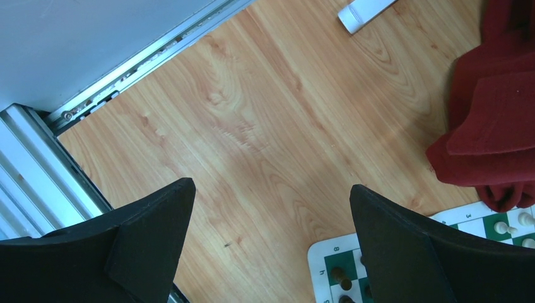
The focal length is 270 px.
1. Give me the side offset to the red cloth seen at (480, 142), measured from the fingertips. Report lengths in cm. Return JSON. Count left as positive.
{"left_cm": -14.1}
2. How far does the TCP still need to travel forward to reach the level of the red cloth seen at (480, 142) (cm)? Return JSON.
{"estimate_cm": 4.5}
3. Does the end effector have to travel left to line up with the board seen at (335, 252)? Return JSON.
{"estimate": false}
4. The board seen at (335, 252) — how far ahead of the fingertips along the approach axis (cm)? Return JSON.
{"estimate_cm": 4.1}
